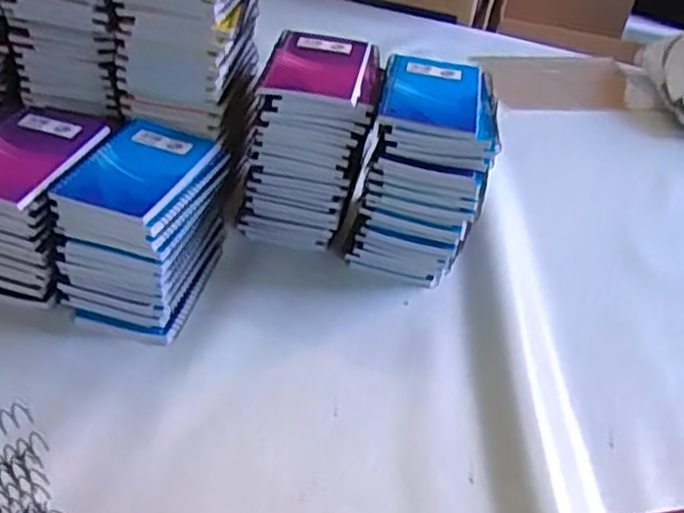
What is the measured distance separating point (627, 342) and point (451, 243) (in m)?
0.180

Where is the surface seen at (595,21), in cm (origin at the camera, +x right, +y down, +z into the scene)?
(53.6, -49.7, 152.9)

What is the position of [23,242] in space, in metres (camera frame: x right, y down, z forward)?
(-0.251, -0.011, 0.570)

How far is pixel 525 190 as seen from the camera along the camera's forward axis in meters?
0.838

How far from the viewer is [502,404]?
57.3 cm

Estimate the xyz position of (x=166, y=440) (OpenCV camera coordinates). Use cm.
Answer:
(-12.5, 13.1, 51.5)

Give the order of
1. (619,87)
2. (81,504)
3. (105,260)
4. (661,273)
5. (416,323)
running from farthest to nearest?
(619,87), (661,273), (416,323), (105,260), (81,504)

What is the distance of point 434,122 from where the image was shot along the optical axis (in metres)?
0.591

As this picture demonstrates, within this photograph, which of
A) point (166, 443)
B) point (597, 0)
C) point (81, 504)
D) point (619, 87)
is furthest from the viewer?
point (597, 0)

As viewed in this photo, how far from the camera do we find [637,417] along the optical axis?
587mm

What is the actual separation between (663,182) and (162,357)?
2.160 feet

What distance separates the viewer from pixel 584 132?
3.320 feet

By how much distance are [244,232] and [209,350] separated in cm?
16.2

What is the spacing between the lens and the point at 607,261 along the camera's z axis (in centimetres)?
73.6

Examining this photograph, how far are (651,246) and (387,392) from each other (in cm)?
37.2

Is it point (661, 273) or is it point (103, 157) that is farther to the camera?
point (661, 273)

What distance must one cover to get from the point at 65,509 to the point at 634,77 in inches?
42.84

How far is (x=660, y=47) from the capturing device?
1.129 m

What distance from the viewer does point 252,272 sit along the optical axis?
26.78 inches

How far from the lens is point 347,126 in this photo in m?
0.632

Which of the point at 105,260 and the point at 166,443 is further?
the point at 105,260

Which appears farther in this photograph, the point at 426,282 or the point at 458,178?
the point at 426,282

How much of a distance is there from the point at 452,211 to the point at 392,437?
0.208 meters
